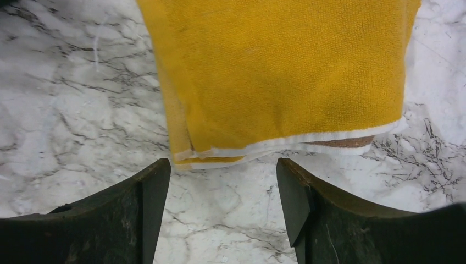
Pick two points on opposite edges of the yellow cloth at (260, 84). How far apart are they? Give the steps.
Physical span: about 16.9 cm
Edges: (161, 84), (403, 84)
Span in the image = 403 - 161 = 242 px
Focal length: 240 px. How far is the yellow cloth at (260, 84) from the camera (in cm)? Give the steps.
Depth = focal length * physical span / span in the image = 240 * 16.9 / 242 = 16.8 cm
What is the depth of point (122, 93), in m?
0.183
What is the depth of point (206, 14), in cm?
14.8
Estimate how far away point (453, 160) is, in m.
0.222
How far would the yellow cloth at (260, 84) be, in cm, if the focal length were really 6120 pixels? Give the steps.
Depth = focal length * physical span / span in the image = 6120 * 16.9 / 242 = 427.4 cm
